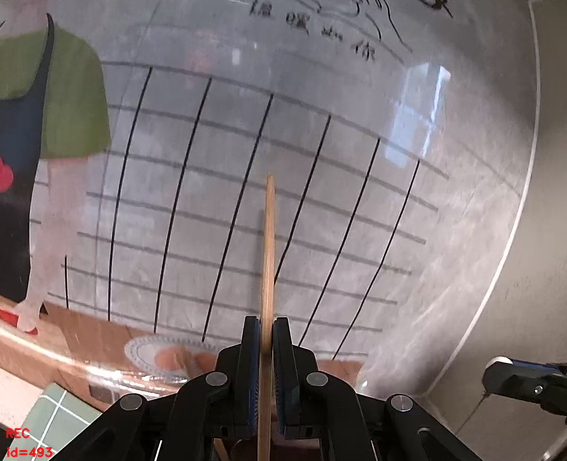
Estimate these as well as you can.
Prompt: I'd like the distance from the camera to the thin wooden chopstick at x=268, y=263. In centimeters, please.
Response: Approx. 13.9 cm.

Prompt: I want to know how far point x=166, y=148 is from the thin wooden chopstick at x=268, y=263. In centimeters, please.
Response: Approx. 9.7 cm.

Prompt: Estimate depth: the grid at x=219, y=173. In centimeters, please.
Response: Approx. 16.9 cm.

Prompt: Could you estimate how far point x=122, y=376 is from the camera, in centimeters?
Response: Approx. 19.1 cm.

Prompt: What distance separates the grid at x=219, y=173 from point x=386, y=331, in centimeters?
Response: Approx. 20.5 cm.

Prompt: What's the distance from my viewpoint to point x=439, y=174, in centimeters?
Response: Approx. 20.2 cm.

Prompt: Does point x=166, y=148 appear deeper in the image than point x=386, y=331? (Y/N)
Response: N.

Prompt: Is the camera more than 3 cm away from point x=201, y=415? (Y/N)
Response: Y.

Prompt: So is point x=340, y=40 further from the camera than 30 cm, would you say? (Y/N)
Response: N.

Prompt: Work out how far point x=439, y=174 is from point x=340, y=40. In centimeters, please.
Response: Approx. 13.1 cm.

